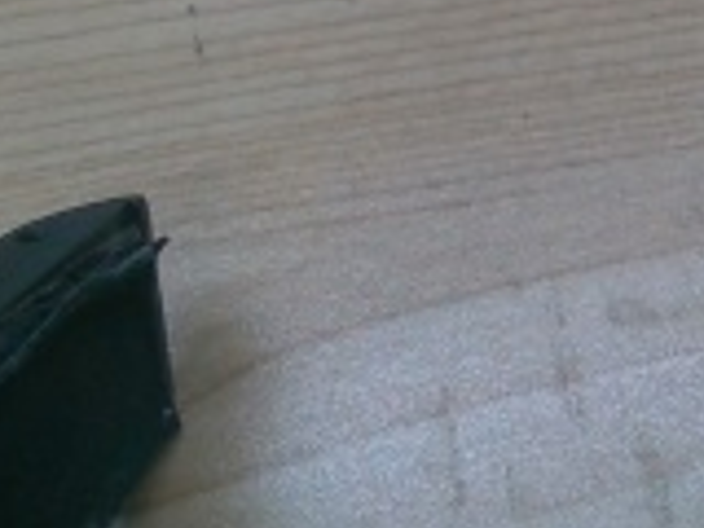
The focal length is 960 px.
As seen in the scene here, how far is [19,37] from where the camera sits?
0.407 feet

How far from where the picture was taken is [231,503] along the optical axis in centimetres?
9.9

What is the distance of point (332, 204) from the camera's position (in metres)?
0.109

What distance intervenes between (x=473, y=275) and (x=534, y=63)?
28mm

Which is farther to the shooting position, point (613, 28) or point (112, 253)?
point (613, 28)

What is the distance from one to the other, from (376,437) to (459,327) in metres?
0.014

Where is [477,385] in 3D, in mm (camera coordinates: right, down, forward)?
(13, 12, 99)

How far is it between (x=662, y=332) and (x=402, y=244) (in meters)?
0.030

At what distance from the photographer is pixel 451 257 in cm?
10.5

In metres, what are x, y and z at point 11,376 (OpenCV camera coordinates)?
(-0.022, 0.007, 0.070)

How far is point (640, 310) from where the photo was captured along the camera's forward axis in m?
0.099

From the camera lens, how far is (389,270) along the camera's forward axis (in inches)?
4.14

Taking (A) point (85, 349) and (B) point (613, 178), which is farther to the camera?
(B) point (613, 178)

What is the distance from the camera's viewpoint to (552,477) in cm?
9.4

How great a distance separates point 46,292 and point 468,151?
0.050m

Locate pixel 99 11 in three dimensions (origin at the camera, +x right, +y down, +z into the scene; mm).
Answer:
(-31, -32, 124)

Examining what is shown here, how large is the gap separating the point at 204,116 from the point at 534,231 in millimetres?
42

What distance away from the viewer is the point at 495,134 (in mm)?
109

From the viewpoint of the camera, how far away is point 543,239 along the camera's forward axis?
0.339ft
